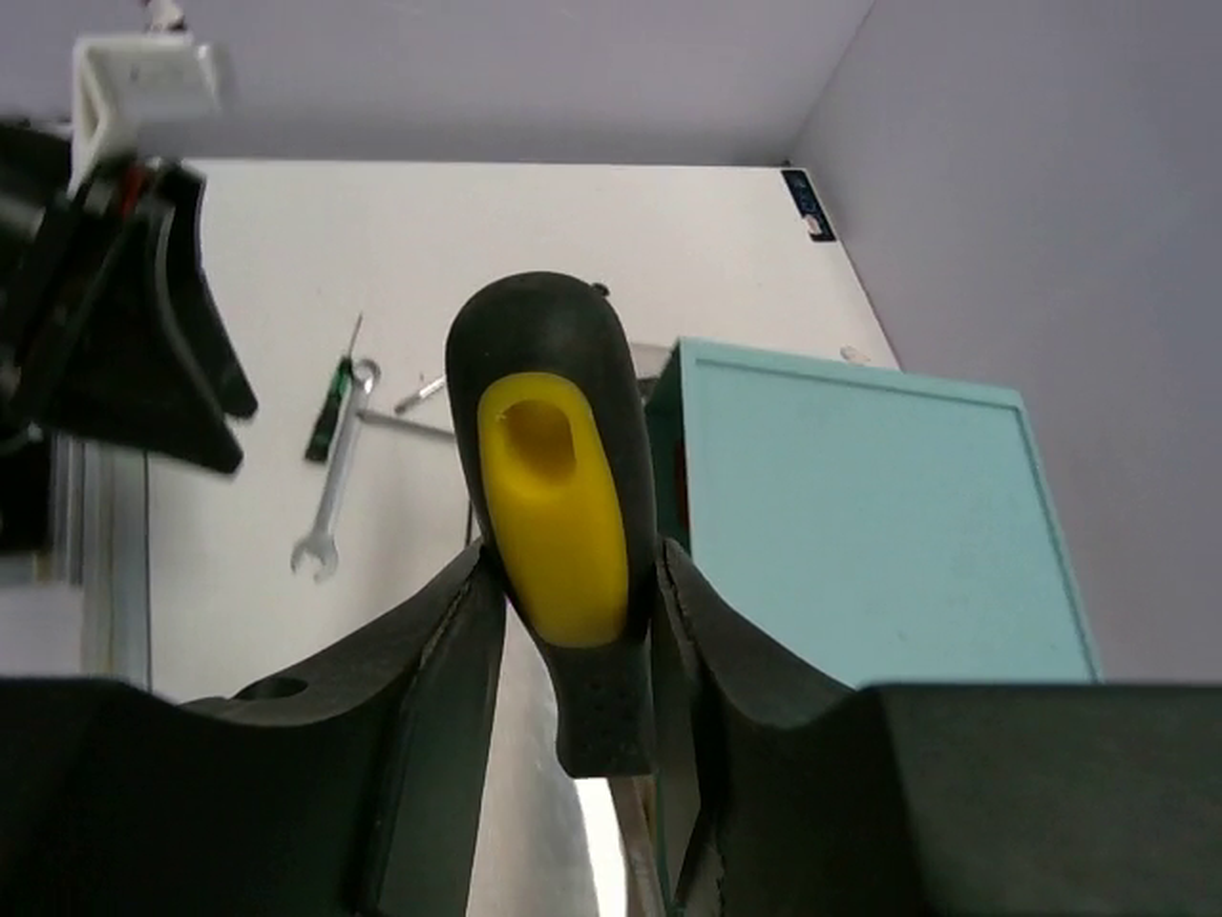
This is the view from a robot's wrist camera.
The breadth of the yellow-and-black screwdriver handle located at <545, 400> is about 0.029 m.
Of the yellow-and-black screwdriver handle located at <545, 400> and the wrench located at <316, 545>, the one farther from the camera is the wrench.
